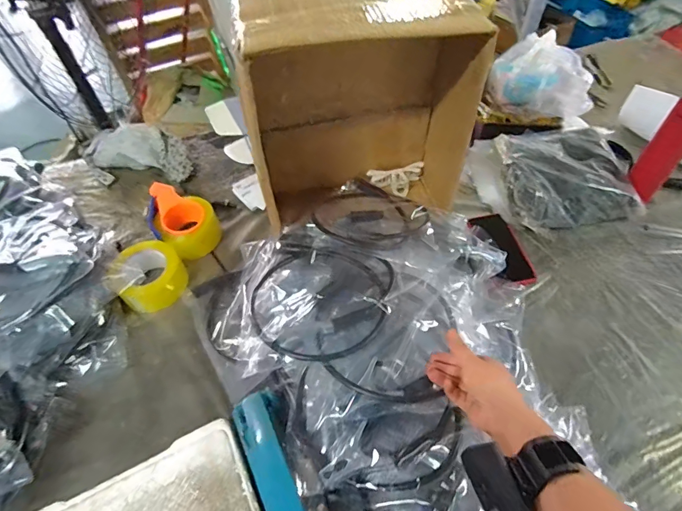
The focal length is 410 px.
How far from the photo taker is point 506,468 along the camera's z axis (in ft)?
1.170

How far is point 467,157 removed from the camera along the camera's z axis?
0.956 metres

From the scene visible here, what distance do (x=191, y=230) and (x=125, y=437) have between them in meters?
0.371

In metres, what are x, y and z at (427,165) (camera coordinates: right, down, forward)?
(0.189, -0.195, 0.885)

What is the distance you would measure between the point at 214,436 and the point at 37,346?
31.7cm

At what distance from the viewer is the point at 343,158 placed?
0.848 metres

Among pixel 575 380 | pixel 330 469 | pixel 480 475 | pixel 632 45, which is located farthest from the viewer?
pixel 632 45

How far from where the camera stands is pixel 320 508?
1.578 ft

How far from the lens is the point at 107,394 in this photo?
0.641 metres

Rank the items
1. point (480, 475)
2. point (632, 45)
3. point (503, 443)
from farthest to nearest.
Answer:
point (632, 45), point (503, 443), point (480, 475)

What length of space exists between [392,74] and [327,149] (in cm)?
18.3

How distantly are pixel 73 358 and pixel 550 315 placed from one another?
81.9 centimetres

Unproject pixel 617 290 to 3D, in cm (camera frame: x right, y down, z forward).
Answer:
(51.4, 6.5, 74.9)

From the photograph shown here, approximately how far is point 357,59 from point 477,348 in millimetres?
515

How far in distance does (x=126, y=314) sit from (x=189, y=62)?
1539 mm

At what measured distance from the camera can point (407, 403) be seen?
50.1cm

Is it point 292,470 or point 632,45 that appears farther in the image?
point 632,45

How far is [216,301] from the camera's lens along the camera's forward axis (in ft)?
2.457

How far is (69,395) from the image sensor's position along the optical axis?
0.664 m

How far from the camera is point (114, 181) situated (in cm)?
98.0

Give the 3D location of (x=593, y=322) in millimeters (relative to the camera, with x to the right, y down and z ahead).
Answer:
(446, 118, 711)

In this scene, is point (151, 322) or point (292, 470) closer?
point (292, 470)
